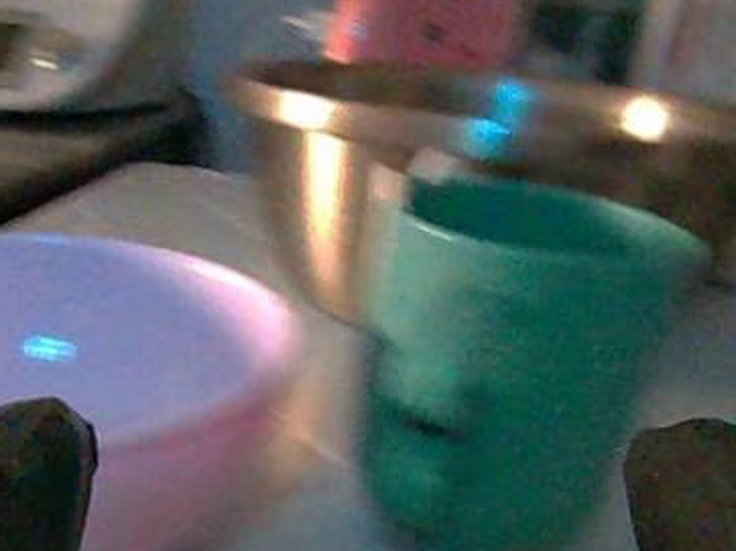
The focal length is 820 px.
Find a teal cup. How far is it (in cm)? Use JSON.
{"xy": [523, 299], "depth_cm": 17.9}
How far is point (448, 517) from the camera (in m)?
0.208
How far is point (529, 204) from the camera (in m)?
0.238
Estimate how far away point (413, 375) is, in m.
0.183
